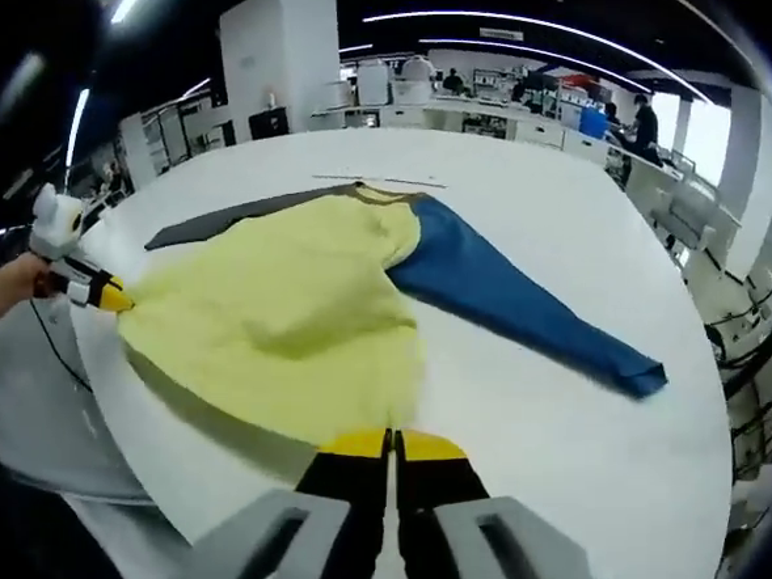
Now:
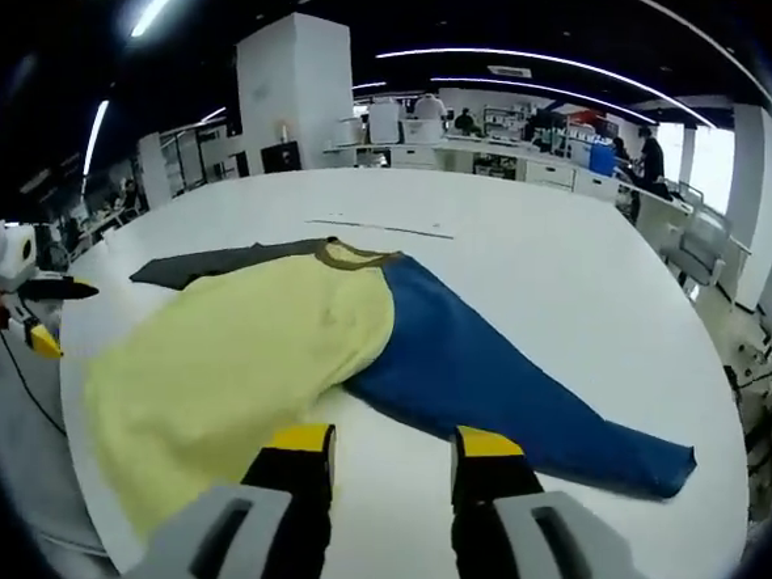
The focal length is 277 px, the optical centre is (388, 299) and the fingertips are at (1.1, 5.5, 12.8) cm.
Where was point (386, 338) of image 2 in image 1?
[416, 253]
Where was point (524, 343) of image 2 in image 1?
[522, 262]
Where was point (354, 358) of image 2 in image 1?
[394, 267]
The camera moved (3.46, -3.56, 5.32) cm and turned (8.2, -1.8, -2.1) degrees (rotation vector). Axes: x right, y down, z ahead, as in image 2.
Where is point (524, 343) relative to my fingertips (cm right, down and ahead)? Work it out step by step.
Same point in image 1: (522, 262)
Lens distortion: too large to triangulate
Estimated depth ~ 23.1 cm
Right of the camera ~ 12.6 cm
Down from the camera ~ 4.1 cm
Offset = (right, down, depth) - fingertips = (12.6, 4.1, 23.1) - (1.1, 5.5, 12.8) = (11.5, -1.4, 10.3) cm
Is that point where the fingertips would close? no
